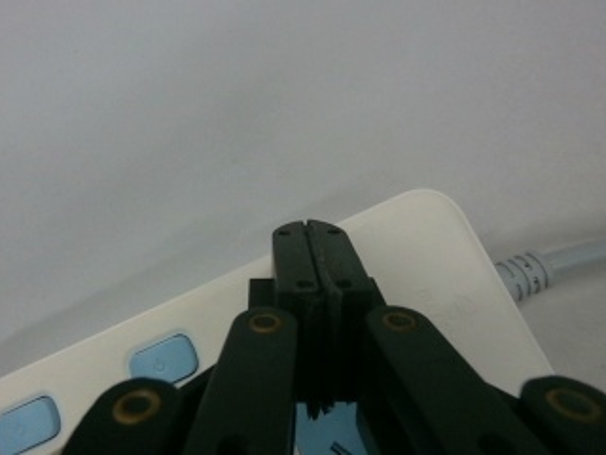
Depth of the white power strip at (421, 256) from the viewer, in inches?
4.5 inches
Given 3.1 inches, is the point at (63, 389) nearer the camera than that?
no
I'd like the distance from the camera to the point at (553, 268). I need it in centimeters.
12.3 centimeters
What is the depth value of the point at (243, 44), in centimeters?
16.1 centimeters
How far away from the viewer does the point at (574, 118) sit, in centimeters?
15.2 centimeters
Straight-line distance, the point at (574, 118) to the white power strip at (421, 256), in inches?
3.5 inches
